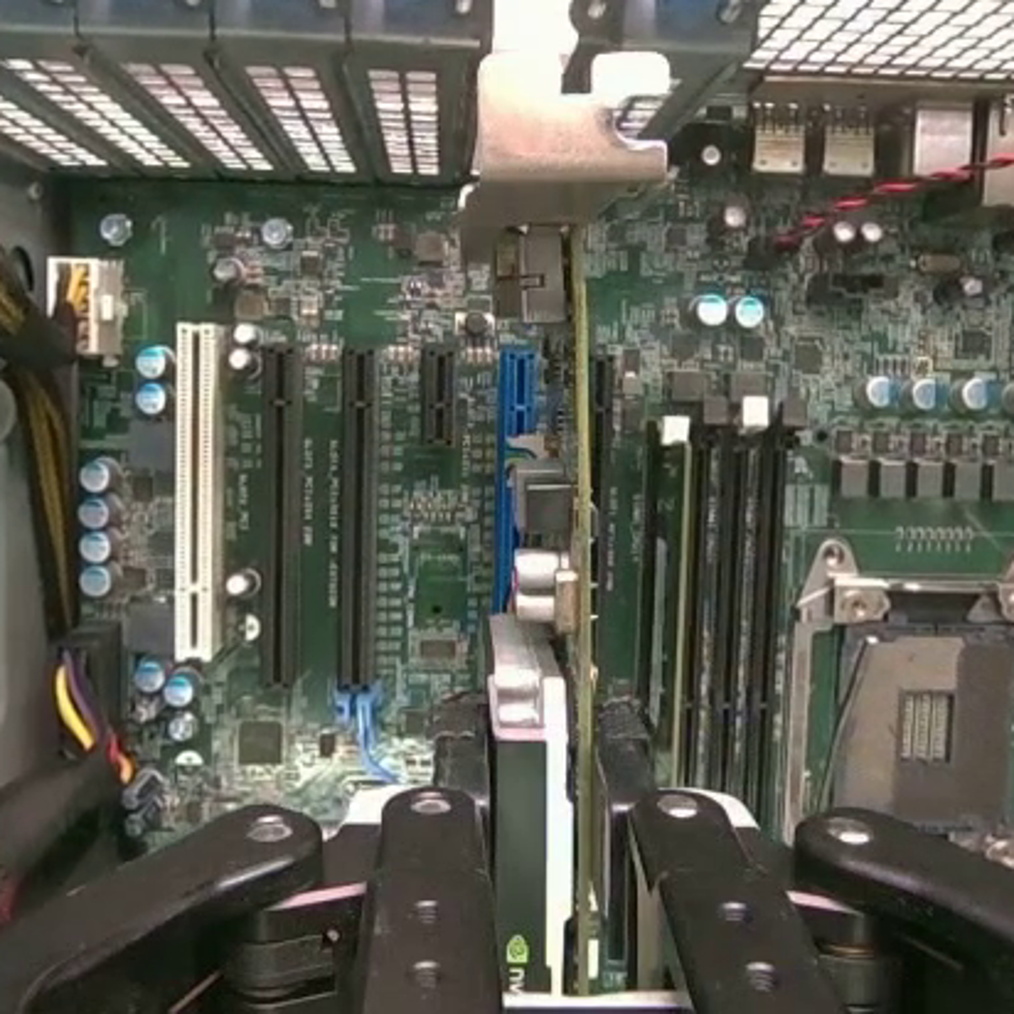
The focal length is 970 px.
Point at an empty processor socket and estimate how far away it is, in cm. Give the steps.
Location: (921, 700)
Opposite edges: (845, 723), (1010, 733)
Size in the image = √((1010 − 845)² + (733 − 723)²) = 165 px
Actual size ≈ 4.7 cm
Distance = focal length × actual size / size in the image = 970 × 4.7 / 165 = 27.6 cm
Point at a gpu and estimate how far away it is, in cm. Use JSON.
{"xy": [527, 796], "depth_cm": 13.0}
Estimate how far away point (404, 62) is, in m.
0.157
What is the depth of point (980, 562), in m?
0.265
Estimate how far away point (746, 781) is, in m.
0.263
